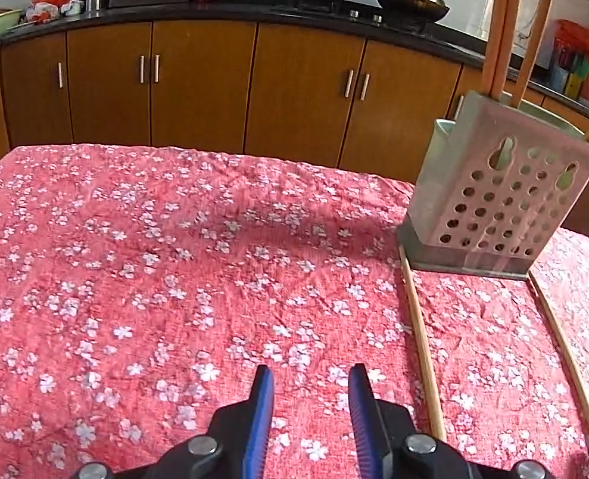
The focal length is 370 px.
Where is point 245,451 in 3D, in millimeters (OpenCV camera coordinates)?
(-11, 46, 70)

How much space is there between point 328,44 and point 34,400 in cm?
131.4

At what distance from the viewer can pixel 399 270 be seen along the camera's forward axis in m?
0.271

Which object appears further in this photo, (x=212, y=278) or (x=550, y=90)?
(x=550, y=90)

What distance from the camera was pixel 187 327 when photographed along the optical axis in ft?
0.660

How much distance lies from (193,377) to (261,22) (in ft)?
4.146

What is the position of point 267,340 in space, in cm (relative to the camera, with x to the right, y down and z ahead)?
(-1.6, 5.7, 20.3)

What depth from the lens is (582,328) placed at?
24.9cm

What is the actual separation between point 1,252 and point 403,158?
56.58 inches

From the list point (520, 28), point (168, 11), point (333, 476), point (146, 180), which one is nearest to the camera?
point (333, 476)

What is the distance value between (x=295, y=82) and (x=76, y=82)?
88.0 centimetres

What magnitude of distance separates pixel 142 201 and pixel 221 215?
7.4 centimetres

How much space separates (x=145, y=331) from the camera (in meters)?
0.194

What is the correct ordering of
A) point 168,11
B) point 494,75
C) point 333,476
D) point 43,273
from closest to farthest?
point 333,476, point 494,75, point 43,273, point 168,11

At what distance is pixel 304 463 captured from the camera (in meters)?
0.146

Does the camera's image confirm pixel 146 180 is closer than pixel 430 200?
No

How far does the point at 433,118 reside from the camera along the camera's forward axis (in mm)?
1325

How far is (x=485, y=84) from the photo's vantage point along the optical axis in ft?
0.610

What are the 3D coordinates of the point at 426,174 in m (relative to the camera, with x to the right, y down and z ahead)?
(0.100, -0.051, 0.265)

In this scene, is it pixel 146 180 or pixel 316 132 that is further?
pixel 316 132

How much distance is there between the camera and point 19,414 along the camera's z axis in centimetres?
13.4

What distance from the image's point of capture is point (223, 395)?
0.558ft

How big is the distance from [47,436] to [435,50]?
145.3 centimetres
